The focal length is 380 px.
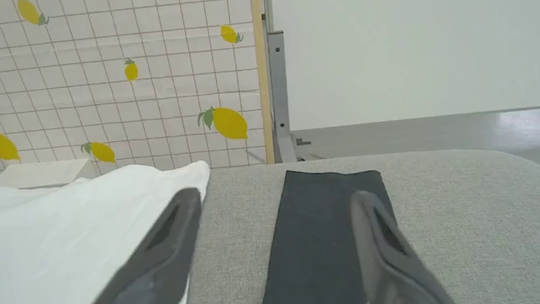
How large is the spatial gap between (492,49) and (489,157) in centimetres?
76.1

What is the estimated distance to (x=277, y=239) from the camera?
12.40 inches

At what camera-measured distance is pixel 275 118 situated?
1.096 metres

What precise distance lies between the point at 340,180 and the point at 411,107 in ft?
2.691

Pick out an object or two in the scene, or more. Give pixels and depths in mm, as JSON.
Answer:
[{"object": "wheeled white panel", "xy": [462, 5], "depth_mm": 989}]

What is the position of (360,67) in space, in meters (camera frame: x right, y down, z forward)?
(0.248, -0.230, 1.057)

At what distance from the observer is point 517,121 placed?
126.4 cm

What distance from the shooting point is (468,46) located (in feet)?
3.422

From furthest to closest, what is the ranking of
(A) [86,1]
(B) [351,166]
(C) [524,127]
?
(C) [524,127] → (A) [86,1] → (B) [351,166]

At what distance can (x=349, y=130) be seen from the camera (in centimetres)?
118.6

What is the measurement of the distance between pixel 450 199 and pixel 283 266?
7.09 inches

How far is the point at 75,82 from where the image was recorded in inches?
33.99

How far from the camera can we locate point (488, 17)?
1007 millimetres

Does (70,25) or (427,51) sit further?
(427,51)

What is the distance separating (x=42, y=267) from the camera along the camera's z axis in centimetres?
30.6

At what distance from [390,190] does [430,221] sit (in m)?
0.056

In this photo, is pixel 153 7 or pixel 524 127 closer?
pixel 153 7

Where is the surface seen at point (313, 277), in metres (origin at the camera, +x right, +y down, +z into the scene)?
(0.032, 0.091, 0.273)
